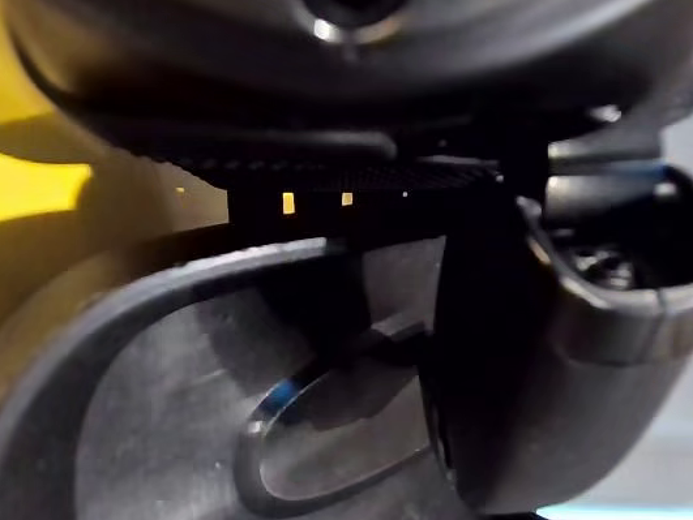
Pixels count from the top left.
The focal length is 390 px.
What distance separates the spot at pixel [76, 95] from the spot at pixel [9, 163] (mm)? Leave out the unit.
Answer:
49
In this picture, how far from the camera is the spot at pixel [16, 130] (mm)? Leave out the unit.
Answer:
82
Depth of the spot at pixel [397, 319] from the viewer (mm)? Leave out the unit.
Answer:
105
Where along the depth axis is the spot at pixel [298, 353], counting from the camera (mm)? Leave out the unit.
Answer:
97
Is the spot at pixel [9, 163] or the spot at pixel [76, 95] the nearer one?
Answer:
spot at pixel [76, 95]
The spot at pixel [16, 130] from the spot at pixel [554, 499], distance (mm)? Leave out the unit.
Answer:
128
distance from camera to the spot at pixel [47, 438] (mm)? Leave out the unit.
Answer:
70
